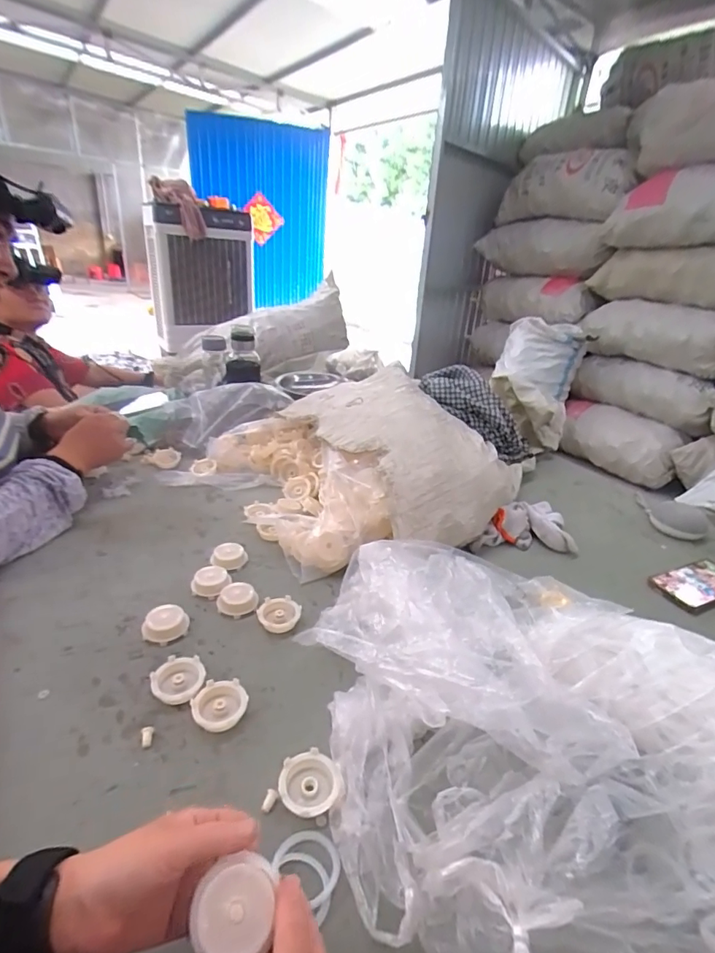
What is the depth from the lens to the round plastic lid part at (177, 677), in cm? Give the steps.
Opposite edges: (149, 679), (205, 679)
Physical size across the line of sight ≈ 6.2 cm
Size in pixels = 205 - 149 = 56 px
Focal length ≈ 460 px
Distance from the camera = focal length * physical size / size in pixels = 460 * 6.2 / 56 = 50.9 cm
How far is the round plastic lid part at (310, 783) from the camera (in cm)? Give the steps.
Opposite edges: (311, 748), (311, 819)
Physical size across the line of sight ≈ 6.5 cm
Size in pixels = 819 - 748 = 71 px
Distance from the camera = focal length * physical size / size in pixels = 460 * 6.5 / 71 = 42.1 cm
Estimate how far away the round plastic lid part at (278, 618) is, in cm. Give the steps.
Opposite edges: (256, 615), (301, 615)
Physical size across the line of sight ≈ 6.0 cm
Size in pixels = 301 - 256 = 45 px
Distance from the camera = focal length * physical size / size in pixels = 460 * 6.0 / 45 = 61.3 cm
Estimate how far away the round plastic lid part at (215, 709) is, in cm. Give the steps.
Opposite edges: (189, 705), (247, 705)
Physical size across the line of sight ≈ 6.1 cm
Size in pixels = 247 - 189 = 58 px
Distance from the camera = focal length * physical size / size in pixels = 460 * 6.1 / 58 = 48.4 cm
